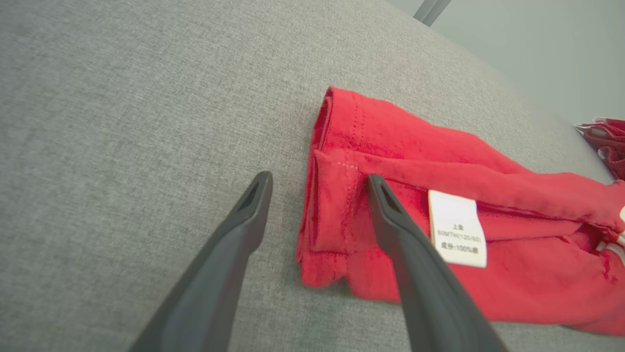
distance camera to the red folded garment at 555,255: 14.6cm.
